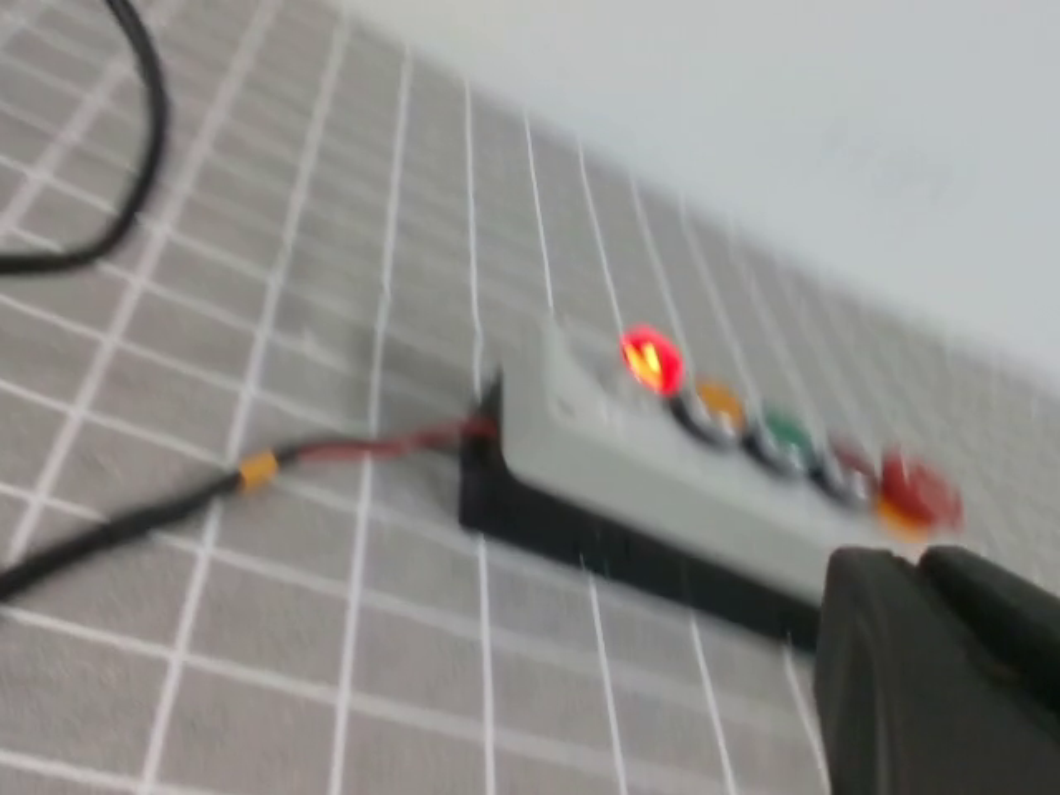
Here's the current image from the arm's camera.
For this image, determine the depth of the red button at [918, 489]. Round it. roughly 40 cm
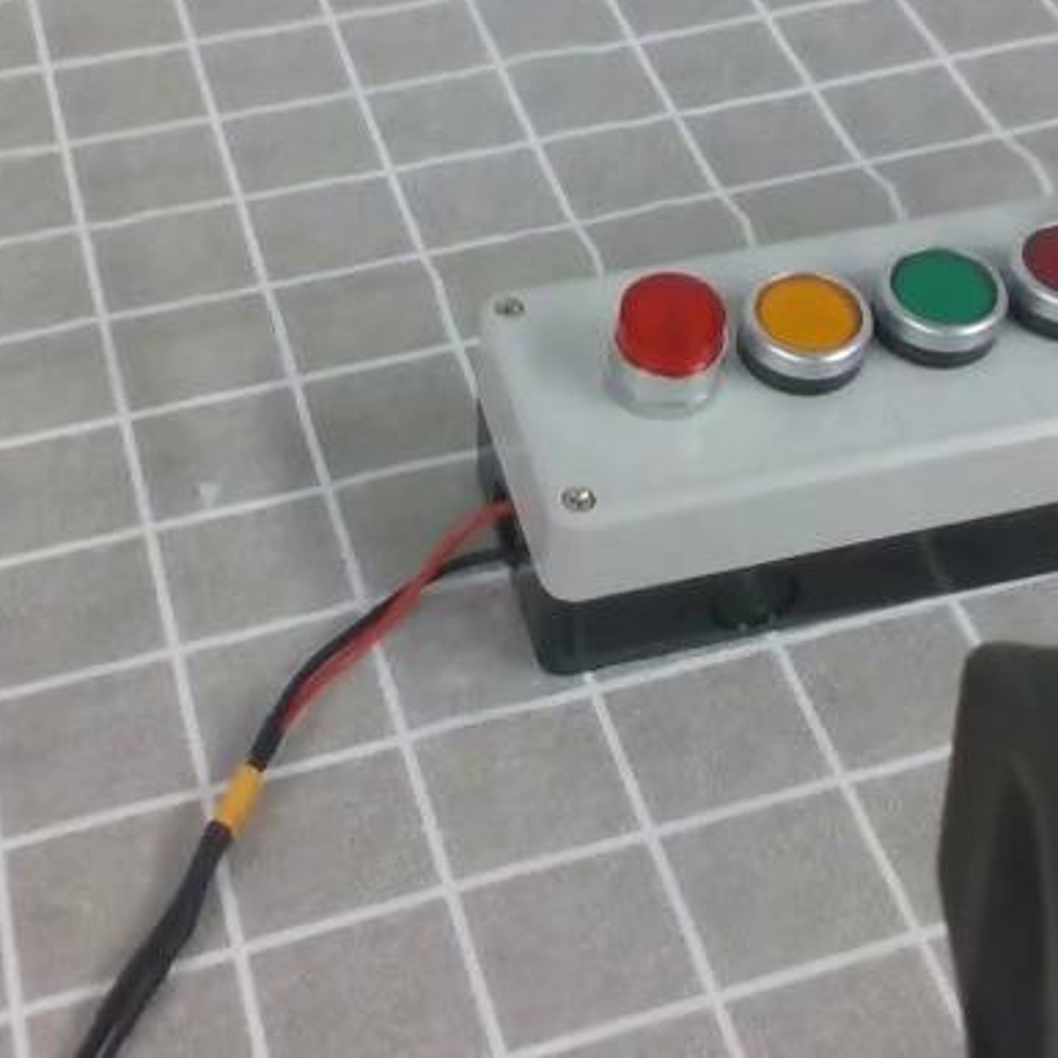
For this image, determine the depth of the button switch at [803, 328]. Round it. roughly 37 cm
